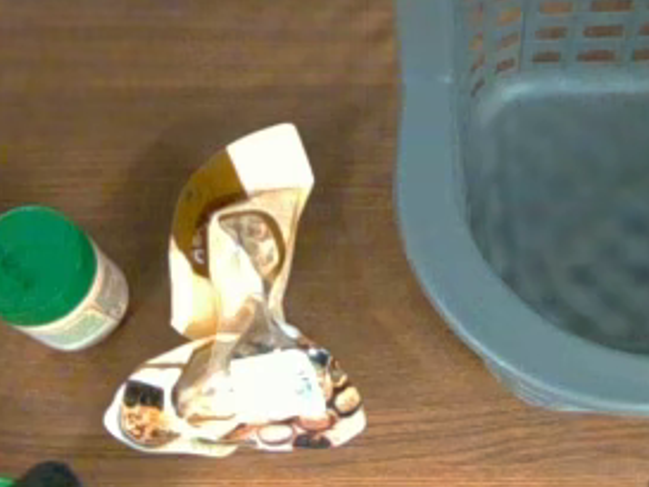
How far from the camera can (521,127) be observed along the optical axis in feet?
1.710

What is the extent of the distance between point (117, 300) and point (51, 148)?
146 millimetres

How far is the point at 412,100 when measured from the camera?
238mm

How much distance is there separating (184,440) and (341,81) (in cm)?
28.2

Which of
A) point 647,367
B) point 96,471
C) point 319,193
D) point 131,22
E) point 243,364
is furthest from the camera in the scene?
point 131,22

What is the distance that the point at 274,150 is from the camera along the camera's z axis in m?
0.493

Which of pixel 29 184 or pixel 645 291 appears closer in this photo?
pixel 645 291

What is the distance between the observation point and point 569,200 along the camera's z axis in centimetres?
49.6

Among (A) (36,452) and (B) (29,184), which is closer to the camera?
(A) (36,452)

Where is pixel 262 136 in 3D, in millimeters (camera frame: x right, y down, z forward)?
(-37, -67, 489)

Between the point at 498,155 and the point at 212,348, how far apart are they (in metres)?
0.225

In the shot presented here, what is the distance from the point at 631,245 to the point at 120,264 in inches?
13.37

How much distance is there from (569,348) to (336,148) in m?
0.369

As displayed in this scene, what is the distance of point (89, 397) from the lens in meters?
0.507

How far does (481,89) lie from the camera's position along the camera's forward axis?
0.529m

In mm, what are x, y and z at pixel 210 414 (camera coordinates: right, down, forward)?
(-62, 95, 441)

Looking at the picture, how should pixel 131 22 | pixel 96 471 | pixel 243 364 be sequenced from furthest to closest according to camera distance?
pixel 131 22 → pixel 96 471 → pixel 243 364

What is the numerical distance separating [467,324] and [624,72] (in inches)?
15.04

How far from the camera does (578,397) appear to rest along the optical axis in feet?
0.658

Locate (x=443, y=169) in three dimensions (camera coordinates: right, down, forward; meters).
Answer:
(0.036, -0.022, 0.227)

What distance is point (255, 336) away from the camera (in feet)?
1.493

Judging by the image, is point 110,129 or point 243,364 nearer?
point 243,364

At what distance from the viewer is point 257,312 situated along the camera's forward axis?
0.465 meters
